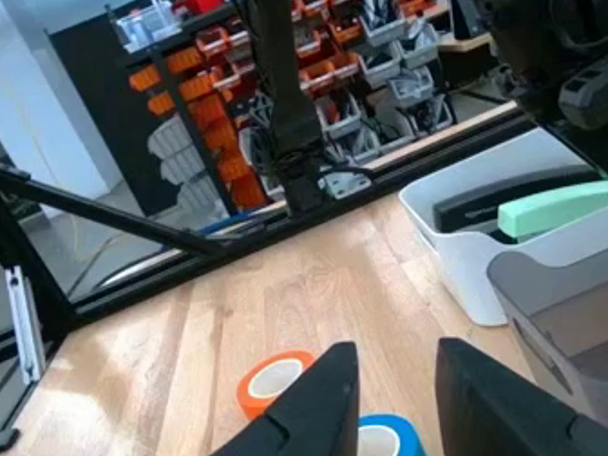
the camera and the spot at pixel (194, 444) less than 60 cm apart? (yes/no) yes
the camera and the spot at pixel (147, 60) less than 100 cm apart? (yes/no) no
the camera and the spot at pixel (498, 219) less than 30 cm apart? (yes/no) no
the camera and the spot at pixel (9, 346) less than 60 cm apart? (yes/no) no
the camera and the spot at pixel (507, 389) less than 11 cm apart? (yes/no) yes
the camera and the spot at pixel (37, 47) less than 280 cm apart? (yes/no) no
